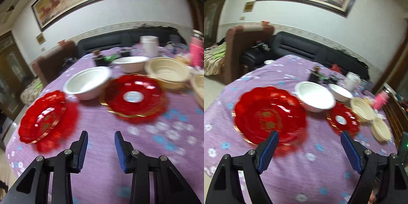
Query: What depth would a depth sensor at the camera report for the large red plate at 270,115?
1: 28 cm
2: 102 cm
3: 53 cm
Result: 1
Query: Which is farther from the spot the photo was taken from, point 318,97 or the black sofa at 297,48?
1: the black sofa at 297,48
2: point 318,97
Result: 1
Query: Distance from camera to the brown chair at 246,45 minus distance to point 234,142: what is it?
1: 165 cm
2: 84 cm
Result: 2
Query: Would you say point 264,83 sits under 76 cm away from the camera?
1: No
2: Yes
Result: 2
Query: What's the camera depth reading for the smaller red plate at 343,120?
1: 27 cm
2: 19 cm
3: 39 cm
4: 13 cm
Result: 3
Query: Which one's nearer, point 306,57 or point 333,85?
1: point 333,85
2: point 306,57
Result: 1
